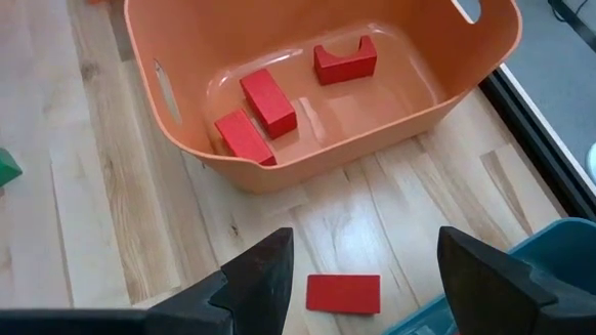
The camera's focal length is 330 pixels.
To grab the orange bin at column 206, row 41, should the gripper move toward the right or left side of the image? left
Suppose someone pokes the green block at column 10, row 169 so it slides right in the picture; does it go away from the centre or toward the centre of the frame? toward the centre
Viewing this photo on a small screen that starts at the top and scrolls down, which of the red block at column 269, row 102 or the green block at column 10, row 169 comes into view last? the green block
